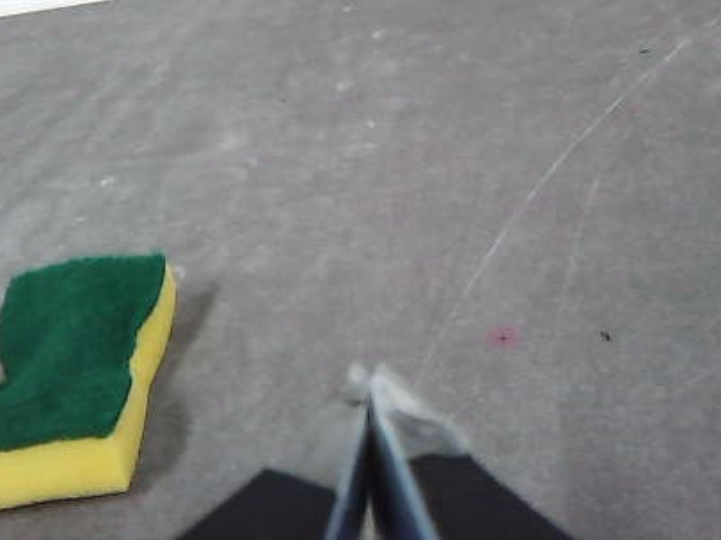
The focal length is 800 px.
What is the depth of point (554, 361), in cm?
29.0
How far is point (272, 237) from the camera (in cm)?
39.0
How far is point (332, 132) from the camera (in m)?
0.471
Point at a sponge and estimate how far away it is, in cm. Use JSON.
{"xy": [55, 432], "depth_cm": 25.2}
